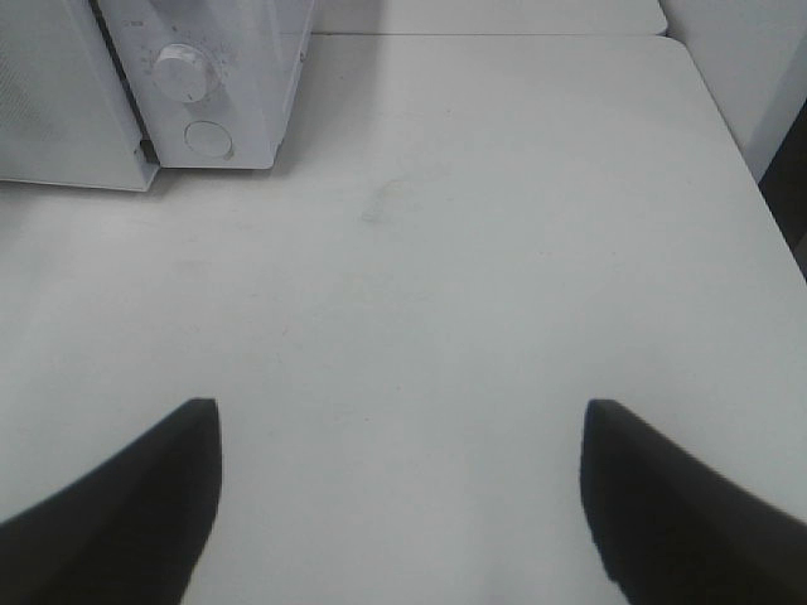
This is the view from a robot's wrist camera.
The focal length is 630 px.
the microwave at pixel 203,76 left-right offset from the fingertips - 13.0 centimetres to the left
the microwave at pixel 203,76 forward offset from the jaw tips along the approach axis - 35.8 centimetres
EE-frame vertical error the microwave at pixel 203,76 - 4.7 centimetres up
